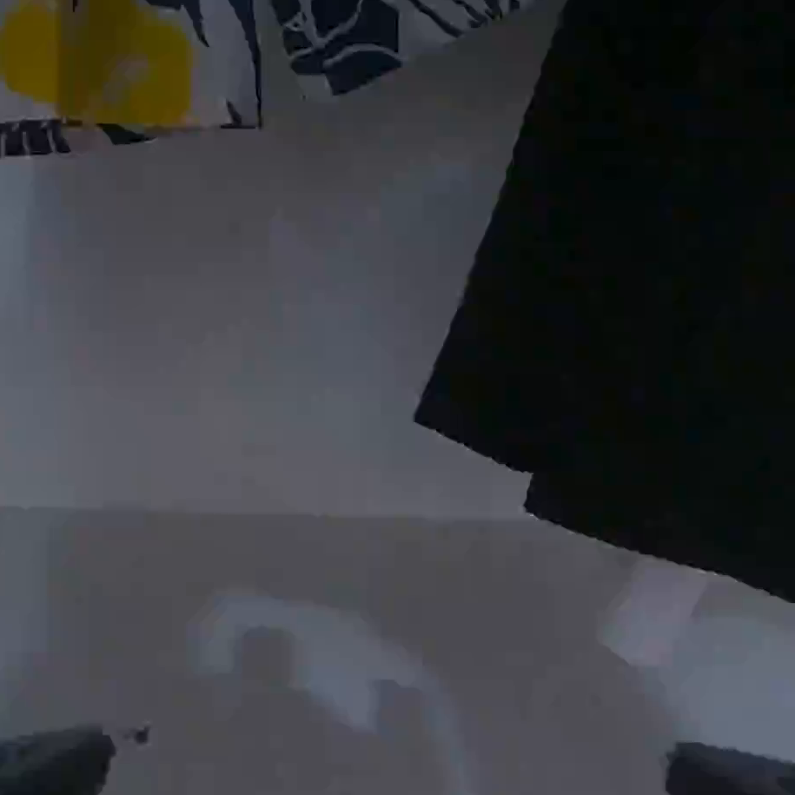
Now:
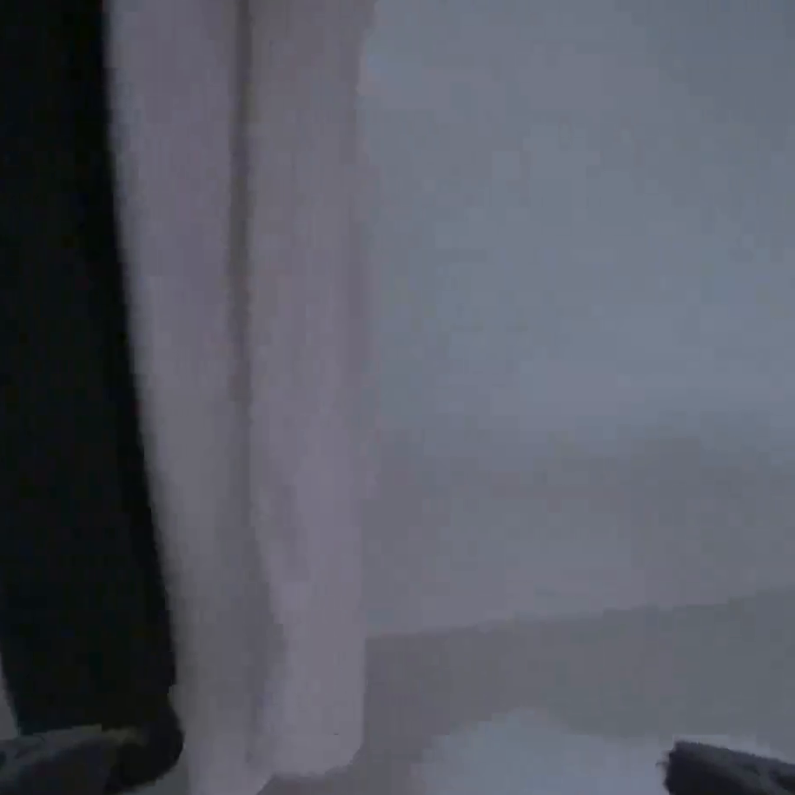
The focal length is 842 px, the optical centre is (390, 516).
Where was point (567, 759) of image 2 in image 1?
out of view
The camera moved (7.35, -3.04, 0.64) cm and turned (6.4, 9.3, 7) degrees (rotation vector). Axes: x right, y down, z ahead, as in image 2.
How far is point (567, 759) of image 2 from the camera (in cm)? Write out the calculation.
Same point in image 1: out of view, so can't triangulate
Depth ≈ 56.5 cm
